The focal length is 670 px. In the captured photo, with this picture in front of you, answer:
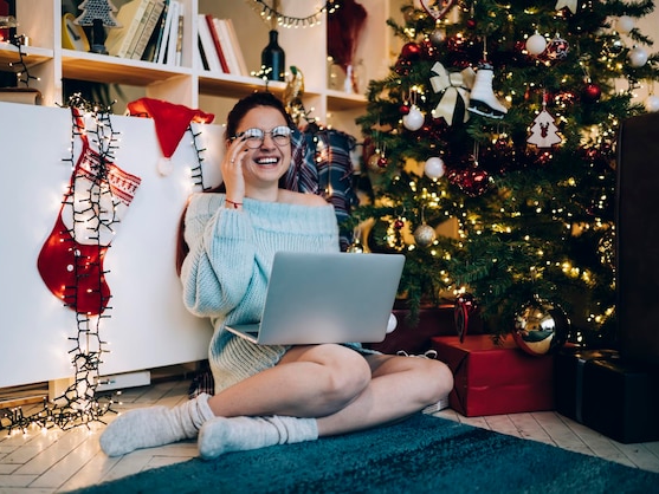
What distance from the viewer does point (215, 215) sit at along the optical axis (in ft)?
5.54

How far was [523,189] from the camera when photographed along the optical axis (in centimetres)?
203

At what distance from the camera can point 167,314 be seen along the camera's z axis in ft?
6.39

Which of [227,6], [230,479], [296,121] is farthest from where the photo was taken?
[227,6]

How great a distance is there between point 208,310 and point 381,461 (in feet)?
1.94

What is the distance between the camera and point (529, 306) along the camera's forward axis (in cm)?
188

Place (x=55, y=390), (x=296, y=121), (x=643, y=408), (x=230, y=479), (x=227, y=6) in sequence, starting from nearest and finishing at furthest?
(x=230, y=479), (x=643, y=408), (x=55, y=390), (x=296, y=121), (x=227, y=6)

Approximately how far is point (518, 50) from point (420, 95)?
35 cm

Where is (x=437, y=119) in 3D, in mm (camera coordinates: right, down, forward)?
(358, -423, 2223)

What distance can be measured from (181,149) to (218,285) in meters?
0.51

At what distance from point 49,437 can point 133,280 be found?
460 mm

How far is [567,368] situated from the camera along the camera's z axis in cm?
183

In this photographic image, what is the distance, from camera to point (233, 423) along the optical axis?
1434 mm

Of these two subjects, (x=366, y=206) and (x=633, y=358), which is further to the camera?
(x=366, y=206)

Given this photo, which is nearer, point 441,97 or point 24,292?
point 24,292

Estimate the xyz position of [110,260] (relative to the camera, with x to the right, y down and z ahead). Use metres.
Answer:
(-0.60, 0.04, 1.85)

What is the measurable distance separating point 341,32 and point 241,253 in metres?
1.77

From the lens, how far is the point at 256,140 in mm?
1840

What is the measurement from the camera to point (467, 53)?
222cm

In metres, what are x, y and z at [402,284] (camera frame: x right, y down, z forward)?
(0.22, 0.11, 2.04)

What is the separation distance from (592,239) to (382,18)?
1516 mm

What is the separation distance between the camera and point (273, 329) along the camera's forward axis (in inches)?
58.4

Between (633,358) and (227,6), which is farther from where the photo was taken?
(227,6)
